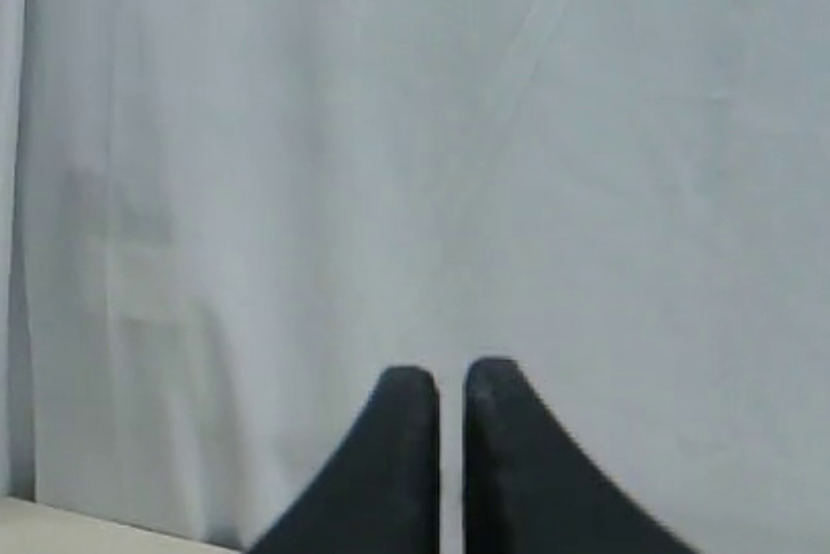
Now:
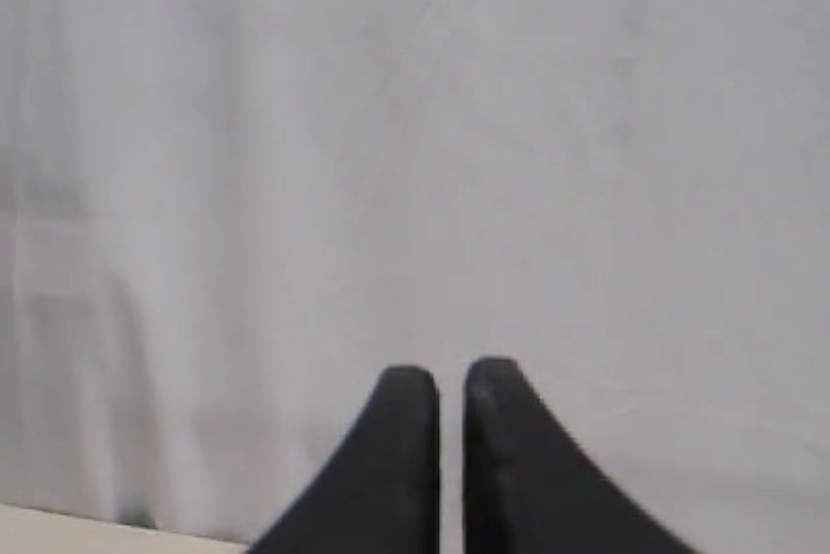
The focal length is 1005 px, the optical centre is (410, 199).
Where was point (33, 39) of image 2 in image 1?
[124, 67]
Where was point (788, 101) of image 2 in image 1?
out of view
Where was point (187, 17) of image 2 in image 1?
[272, 46]
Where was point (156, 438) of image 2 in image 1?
[242, 460]
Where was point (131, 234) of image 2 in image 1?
[218, 259]
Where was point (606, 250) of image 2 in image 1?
[699, 290]
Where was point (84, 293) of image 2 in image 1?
[173, 316]
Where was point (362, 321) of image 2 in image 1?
[446, 353]
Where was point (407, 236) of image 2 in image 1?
[492, 269]
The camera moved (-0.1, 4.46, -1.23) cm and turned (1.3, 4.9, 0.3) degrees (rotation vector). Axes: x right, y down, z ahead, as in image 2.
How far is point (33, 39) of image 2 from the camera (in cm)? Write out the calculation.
Match in image 1: (124, 67)
Lens distortion: small
Without the rotation = (124, 67) rotated by (-1.3, -4.9, -0.3) degrees = (29, 88)
Shift in y = 88 - 39 = 49 px
Pixels from centre = 88 - 199 = -111 px
Depth = (focal length * move down - pixels from centre * move ahead) / shift = (1005 * 4.46 - (-111) * (-1.23)) / 49 = (4482.3 - 136.53) / 49 = 4345.77 / 49 = 88.7 cm
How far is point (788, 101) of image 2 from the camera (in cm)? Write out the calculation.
Match in image 1: out of view, so can't triangulate
Depth ≈ 71.6 cm
